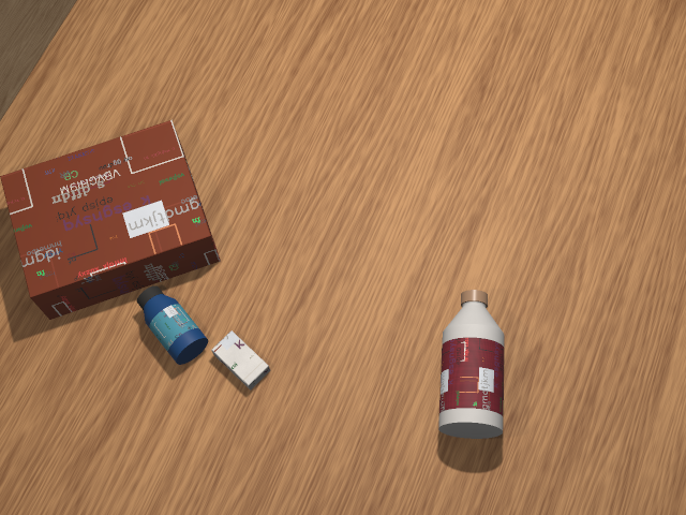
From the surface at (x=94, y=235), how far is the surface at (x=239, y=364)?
Approx. 22 cm
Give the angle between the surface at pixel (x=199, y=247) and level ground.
Approx. 90°
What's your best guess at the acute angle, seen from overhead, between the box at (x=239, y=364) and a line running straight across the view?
Approx. 44°
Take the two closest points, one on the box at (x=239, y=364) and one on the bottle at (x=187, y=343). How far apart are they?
Approx. 1 cm
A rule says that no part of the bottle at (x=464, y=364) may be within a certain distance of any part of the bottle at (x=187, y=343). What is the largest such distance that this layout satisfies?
Approx. 26 cm
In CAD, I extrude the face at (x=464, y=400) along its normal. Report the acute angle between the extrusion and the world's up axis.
Approx. 16°
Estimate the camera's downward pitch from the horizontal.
Approx. 66°
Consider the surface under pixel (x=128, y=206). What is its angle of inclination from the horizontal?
Approx. 0°
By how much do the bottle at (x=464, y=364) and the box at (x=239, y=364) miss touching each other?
Approx. 19 cm
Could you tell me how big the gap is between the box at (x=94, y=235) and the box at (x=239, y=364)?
Approx. 10 cm
